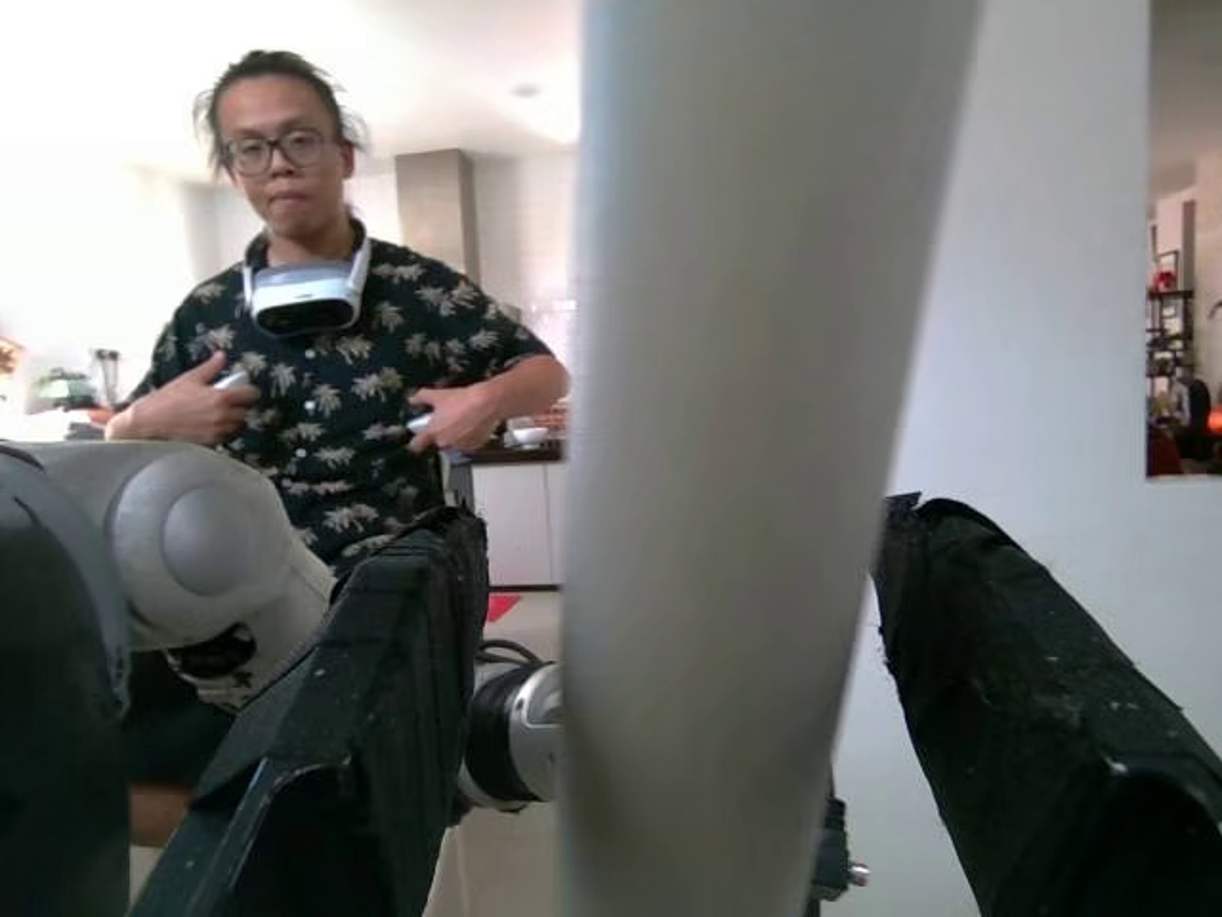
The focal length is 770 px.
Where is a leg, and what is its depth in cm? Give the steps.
Position in the image: (757, 459)
Edges: (571, 451), (890, 462)
Span in pixels = √((890 − 571)² + (462 − 451)²) = 319 px
True span ≈ 3.2 cm
Distance = focal length × true span / span in pixels = 770 × 3.2 / 319 = 7.7 cm
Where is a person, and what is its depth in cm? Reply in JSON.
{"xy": [323, 362], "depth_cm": 99.8}
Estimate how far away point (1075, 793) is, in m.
0.060
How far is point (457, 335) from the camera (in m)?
1.019
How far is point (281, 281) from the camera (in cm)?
98.8
